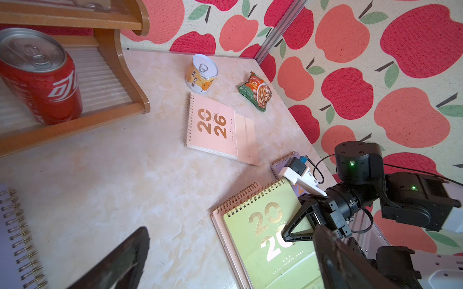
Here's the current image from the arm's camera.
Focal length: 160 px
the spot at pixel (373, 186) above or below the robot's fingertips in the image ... above
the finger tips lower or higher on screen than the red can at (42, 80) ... lower
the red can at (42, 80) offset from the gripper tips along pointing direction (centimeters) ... 12.5
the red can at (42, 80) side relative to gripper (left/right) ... left
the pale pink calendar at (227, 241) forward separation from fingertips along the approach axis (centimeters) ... 12.6
